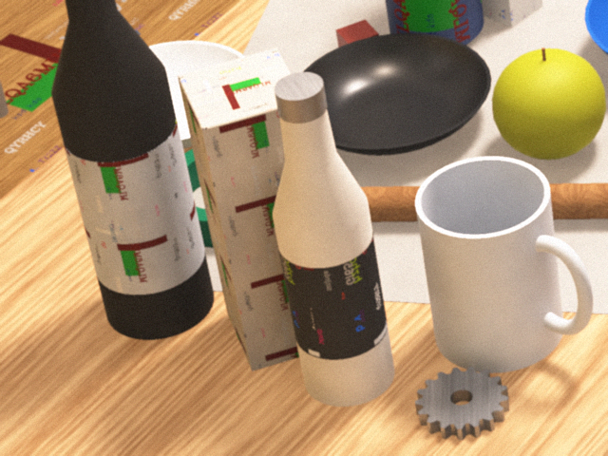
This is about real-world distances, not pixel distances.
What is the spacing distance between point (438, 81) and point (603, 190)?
214 millimetres

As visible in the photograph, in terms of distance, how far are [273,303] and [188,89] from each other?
0.511ft

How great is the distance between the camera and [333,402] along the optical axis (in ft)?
5.181

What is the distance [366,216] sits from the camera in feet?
4.959

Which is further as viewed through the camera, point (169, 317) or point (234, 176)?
point (169, 317)

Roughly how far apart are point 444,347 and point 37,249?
336 mm

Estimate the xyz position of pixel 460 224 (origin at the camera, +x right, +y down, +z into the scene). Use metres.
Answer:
(0.103, -0.002, 1.608)

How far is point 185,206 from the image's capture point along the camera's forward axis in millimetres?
1620

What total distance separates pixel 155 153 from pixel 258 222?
85 millimetres

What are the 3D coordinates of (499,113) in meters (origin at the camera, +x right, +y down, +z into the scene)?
(0.139, -0.081, 1.735)

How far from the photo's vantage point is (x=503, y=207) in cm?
160.2

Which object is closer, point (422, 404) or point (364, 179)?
point (422, 404)

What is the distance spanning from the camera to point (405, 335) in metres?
1.627

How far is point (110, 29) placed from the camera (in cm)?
154.0

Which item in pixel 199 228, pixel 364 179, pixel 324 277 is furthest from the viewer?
pixel 364 179

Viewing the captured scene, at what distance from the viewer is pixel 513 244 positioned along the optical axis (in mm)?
1524

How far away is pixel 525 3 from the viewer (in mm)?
1905
